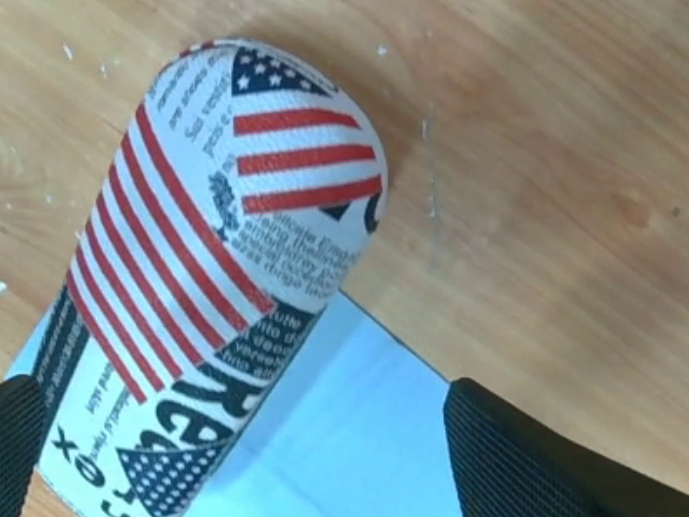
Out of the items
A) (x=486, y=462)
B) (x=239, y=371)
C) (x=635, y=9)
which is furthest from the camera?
(x=239, y=371)

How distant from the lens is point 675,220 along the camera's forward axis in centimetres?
16.6

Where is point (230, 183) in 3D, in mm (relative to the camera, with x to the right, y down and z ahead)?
(-24, -15, 153)

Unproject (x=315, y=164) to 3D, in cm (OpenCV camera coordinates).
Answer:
(-0.6, -1.8, 14.9)

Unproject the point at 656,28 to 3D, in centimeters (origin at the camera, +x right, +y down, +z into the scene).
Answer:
(5.9, -4.4, 15.1)

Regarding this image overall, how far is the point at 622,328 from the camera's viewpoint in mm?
181

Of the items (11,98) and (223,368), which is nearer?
(223,368)

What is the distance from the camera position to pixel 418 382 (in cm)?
20.4

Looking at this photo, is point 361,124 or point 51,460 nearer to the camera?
point 361,124

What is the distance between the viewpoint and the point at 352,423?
218 millimetres

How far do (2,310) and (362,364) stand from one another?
12.4cm

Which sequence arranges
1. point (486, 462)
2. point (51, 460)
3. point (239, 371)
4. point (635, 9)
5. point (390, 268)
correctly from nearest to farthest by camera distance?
1. point (486, 462)
2. point (635, 9)
3. point (239, 371)
4. point (390, 268)
5. point (51, 460)

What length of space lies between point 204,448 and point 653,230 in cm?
11.6

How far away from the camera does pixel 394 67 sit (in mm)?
168

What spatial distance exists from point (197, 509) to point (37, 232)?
4.35 inches

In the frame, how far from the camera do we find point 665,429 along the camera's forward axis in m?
0.189

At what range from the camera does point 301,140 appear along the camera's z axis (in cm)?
14.9

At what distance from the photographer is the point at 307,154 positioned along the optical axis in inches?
5.86

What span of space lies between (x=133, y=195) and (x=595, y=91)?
0.328ft

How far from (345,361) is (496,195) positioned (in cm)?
6.4

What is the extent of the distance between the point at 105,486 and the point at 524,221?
5.25 inches

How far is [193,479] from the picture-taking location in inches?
7.66

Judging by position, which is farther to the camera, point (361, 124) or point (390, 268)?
point (390, 268)
